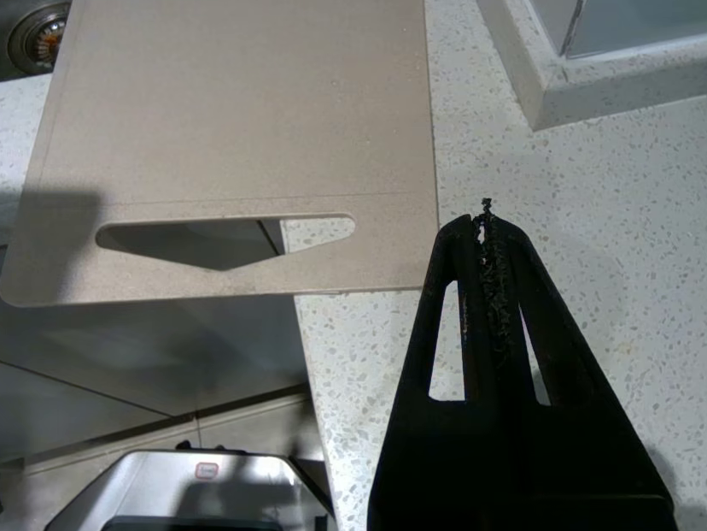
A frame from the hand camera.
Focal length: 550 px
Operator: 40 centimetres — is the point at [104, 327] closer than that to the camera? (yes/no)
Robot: no
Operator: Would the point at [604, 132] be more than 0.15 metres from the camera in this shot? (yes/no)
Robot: yes
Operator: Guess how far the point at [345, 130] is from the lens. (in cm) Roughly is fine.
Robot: roughly 35 centimetres
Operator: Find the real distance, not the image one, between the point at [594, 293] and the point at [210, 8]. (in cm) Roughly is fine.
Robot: roughly 33 centimetres
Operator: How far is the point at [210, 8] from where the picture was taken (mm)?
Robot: roughly 400 millimetres
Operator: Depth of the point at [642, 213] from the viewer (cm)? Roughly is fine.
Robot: roughly 31 centimetres
